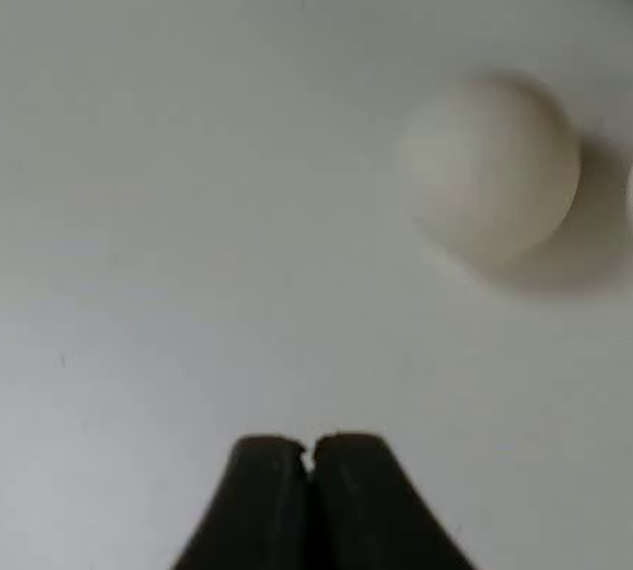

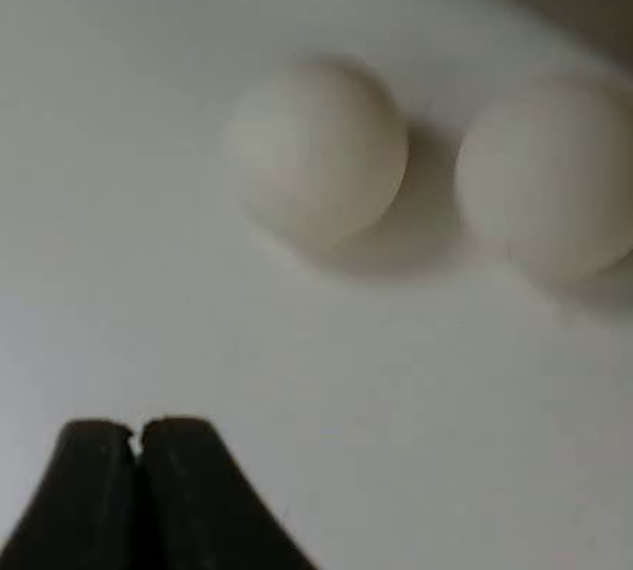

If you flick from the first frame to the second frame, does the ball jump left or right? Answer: left
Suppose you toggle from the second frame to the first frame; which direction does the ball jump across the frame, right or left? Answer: right
